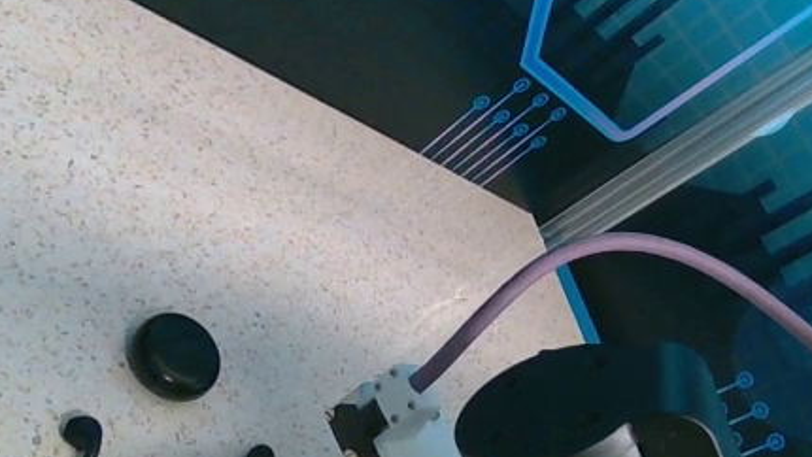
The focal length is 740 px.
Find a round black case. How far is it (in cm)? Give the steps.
Location: (174, 357)
Opposite edges: (142, 324), (207, 389)
Size in pixels = sqrt((207 - 142)**2 + (389 - 324)**2) = 92 px
Physical size ~ 4.7 cm
Distance = focal length * physical size / size in pixels = 740 * 4.7 / 92 = 37.8 cm
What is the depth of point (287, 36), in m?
0.60
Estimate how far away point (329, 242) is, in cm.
57.3
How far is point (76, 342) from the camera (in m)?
0.36
